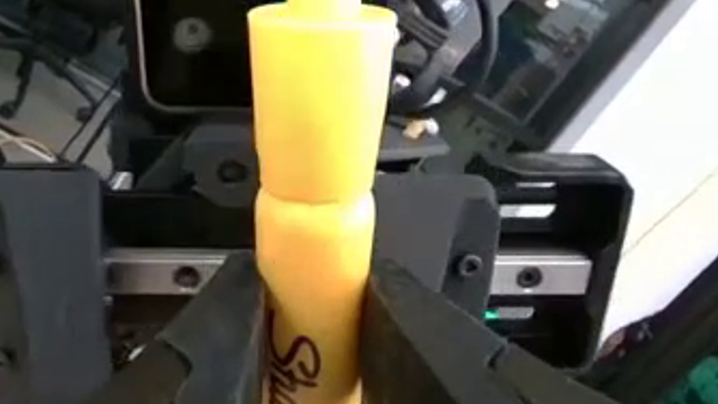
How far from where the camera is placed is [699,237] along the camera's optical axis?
116.47 inches

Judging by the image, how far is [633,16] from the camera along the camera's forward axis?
3331 millimetres

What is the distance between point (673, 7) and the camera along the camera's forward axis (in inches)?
124.59

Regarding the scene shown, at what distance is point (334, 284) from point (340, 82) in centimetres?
2.7

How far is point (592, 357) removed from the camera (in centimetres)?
18.7

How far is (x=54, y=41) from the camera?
268.3 centimetres

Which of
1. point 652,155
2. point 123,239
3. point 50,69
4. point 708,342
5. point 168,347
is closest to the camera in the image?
point 168,347

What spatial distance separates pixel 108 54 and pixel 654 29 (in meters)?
2.354

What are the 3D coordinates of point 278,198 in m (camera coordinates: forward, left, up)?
(0.092, 0.011, 0.000)

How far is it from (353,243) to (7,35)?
2.983 meters

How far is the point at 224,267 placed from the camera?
0.097 meters

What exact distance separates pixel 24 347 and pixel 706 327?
527 millimetres

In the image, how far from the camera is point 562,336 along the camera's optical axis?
0.614ft

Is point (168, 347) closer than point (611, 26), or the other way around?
point (168, 347)

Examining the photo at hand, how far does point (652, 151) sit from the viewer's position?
306.5 centimetres

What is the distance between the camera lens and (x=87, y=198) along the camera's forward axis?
0.137 meters

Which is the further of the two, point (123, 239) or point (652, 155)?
point (652, 155)

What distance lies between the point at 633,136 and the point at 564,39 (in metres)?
0.601

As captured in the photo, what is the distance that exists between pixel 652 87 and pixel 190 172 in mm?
3230

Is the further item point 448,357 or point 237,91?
point 237,91

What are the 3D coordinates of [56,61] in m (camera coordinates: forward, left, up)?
(2.657, 1.229, 0.573)

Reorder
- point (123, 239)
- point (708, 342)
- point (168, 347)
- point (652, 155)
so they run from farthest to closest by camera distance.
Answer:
point (652, 155)
point (708, 342)
point (123, 239)
point (168, 347)

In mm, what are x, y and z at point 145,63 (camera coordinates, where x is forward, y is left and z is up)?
(161, 52, 34)
